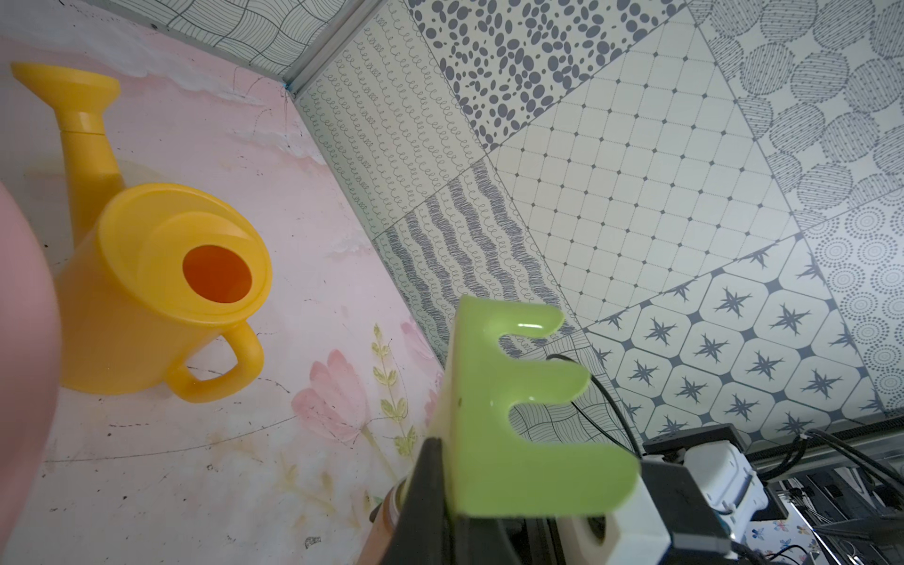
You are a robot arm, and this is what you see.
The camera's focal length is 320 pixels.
Operator: Must the end effector translate rightward to align with the yellow watering can?
Robot: Nope
Operator: How far must the end effector move forward until its tips are level with the yellow watering can in centimeters? Tell me briefly.
Robot: 9.5 centimeters ahead.
